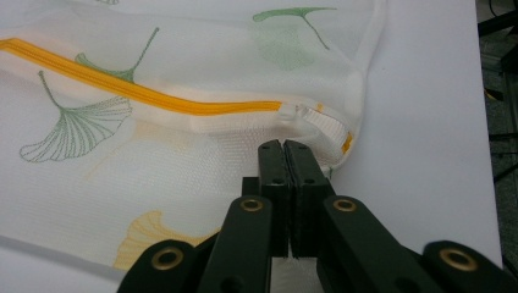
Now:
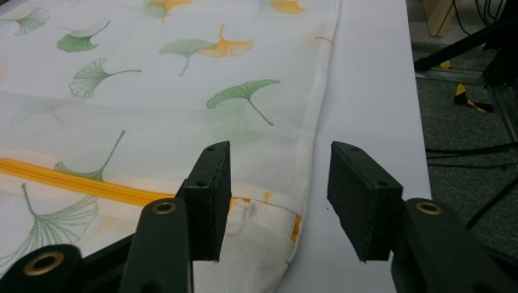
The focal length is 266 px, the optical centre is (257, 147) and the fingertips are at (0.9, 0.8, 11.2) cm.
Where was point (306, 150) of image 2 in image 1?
[360, 81]
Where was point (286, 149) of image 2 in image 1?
[340, 75]
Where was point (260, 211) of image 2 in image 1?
[313, 115]
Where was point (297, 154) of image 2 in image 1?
[350, 83]
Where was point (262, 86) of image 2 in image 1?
[316, 9]
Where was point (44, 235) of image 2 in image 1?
[74, 127]
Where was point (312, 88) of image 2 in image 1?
[370, 20]
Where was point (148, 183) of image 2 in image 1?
[187, 92]
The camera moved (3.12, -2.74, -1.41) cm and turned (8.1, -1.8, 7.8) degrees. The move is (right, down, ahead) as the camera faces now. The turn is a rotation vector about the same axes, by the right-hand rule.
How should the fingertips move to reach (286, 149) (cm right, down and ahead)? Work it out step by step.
In image 1: (340, 75)
Lens distortion: small
Without the rotation = (340, 75) rotated by (-8.1, 1.8, -7.8) degrees = (339, 103)
Parallax in x = 339 - 286 = 53 px
Pixels from centre = 339 - 257 = 82 px
Depth = (focal length * move right - pixels from centre * move ahead) / parallax = (266 * 3.12 - 82 * (-1.41)) / 53 = (829.92 - (-115.62)) / 53 = 945.54 / 53 = 17.8 cm
Right of the camera = (x - centre x) * depth / focal length = (286 - 257) * 17.8 / 266 = 1.9 cm
Down from the camera = (y - centre y) * depth / focal length = (149 - 147) * 17.8 / 266 = 0.1 cm
From the fingertips = (right, down, depth) - fingertips = (1.9, 0.1, 17.8) - (0.9, 0.8, 11.2) = (1.0, -0.7, 6.6) cm
Would the fingertips close on that exact spot? no
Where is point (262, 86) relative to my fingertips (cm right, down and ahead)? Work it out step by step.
In image 1: (316, 9)
Lens distortion: small
Without the rotation = (316, 9) rotated by (-8.1, 1.8, -7.8) degrees = (305, 46)
Parallax in x = 305 - 262 = 43 px
Pixels from centre = 305 - 257 = 48 px
Depth = (focal length * move right - pixels from centre * move ahead) / parallax = (266 * 3.12 - 48 * (-1.41)) / 43 = (829.92 - (-67.68)) / 43 = 897.6 / 43 = 20.9 cm
Right of the camera = (x - centre x) * depth / focal length = (262 - 257) * 20.9 / 266 = 0.4 cm
Down from the camera = (y - centre y) * depth / focal length = (86 - 147) * 20.9 / 266 = -4.8 cm
From the fingertips = (right, down, depth) - fingertips = (0.4, -4.8, 20.9) - (0.9, 0.8, 11.2) = (-0.5, -5.6, 9.7) cm
Would the fingertips close on that exact spot? no
